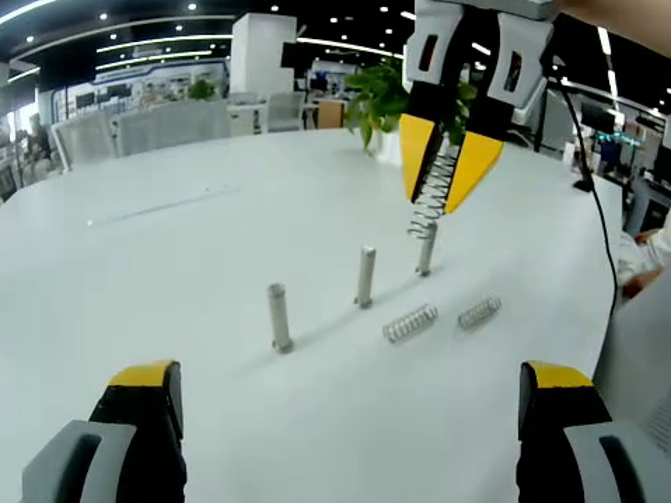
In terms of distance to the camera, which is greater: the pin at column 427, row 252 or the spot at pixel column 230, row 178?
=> the spot at pixel column 230, row 178
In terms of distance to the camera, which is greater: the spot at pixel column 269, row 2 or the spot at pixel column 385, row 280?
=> the spot at pixel column 269, row 2
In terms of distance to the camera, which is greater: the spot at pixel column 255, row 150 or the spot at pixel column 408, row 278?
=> the spot at pixel column 255, row 150
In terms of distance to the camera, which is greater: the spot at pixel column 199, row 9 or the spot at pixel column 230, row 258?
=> the spot at pixel column 199, row 9
